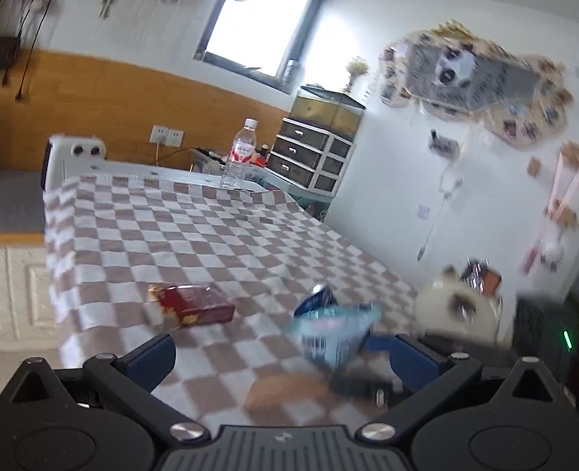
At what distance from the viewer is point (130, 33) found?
3.704 feet

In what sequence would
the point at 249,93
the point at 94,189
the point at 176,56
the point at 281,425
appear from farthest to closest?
the point at 249,93, the point at 176,56, the point at 94,189, the point at 281,425

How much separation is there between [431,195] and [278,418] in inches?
47.94

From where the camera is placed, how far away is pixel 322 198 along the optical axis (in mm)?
1562

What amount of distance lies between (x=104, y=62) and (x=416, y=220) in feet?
5.032

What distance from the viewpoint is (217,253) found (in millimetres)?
523

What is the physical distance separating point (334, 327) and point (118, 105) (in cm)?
143.2

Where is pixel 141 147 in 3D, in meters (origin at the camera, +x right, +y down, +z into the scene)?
(-0.711, -0.436, 1.421)

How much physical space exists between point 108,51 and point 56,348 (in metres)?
1.260

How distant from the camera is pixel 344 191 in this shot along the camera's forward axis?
5.185 ft

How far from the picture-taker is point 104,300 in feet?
1.002

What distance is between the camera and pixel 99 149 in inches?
39.10

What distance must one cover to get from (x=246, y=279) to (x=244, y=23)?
1.652m

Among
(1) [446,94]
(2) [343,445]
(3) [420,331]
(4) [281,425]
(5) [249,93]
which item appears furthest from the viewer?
(5) [249,93]

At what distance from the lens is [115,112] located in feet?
4.148

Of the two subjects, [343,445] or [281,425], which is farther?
[281,425]

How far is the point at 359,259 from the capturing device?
0.765 m

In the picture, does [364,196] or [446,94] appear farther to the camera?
[364,196]

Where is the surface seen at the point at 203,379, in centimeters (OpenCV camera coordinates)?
(-7.7, 12.8, 26.2)

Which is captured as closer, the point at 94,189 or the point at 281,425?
the point at 281,425

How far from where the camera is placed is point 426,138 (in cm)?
126.5

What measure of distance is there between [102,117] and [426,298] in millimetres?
1450

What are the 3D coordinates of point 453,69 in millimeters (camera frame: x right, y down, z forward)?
(707, -734, 1149)
